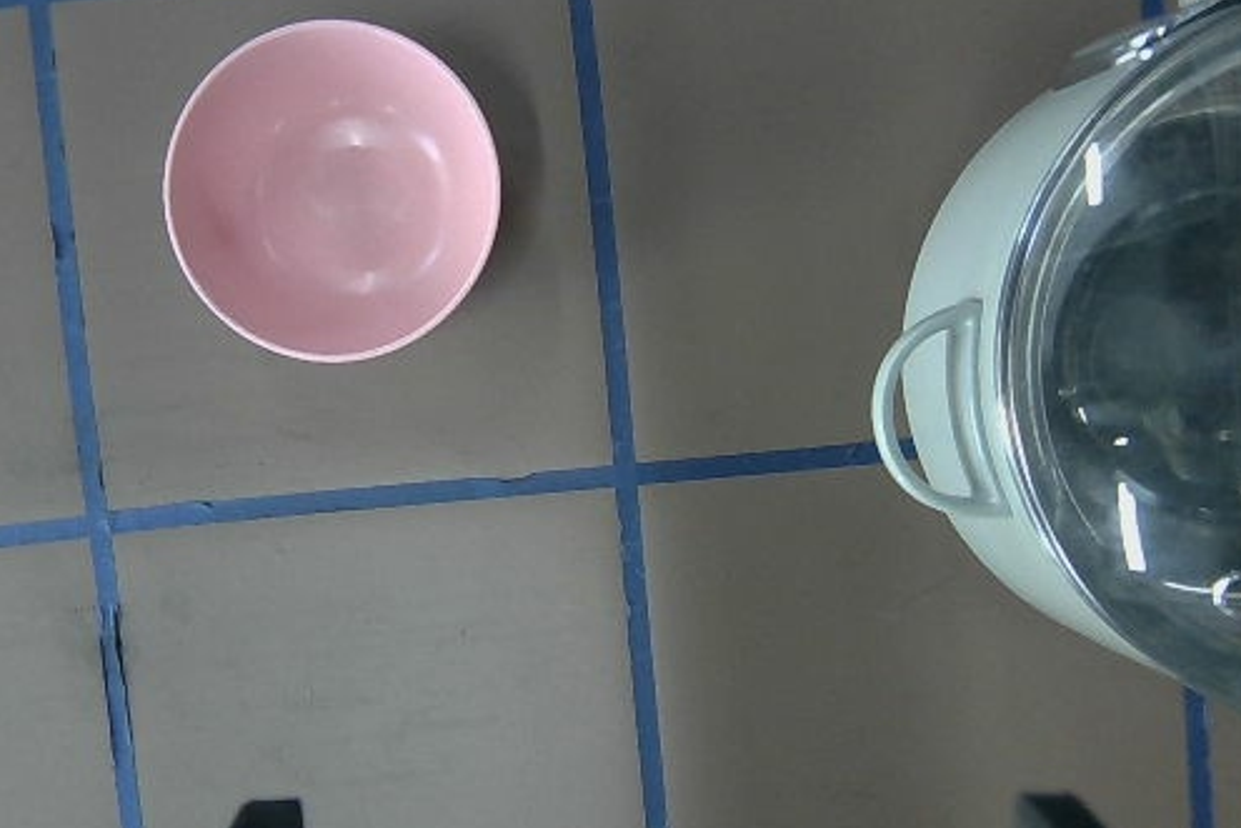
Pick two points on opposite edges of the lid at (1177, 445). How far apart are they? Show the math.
Physical size ≈ 20.6 cm
Opposite edges: (1177, 31), (1177, 674)
Size in pixels = 674 - 31 = 643 px
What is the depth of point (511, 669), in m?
0.52
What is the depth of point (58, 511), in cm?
52.4
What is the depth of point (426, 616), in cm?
51.8
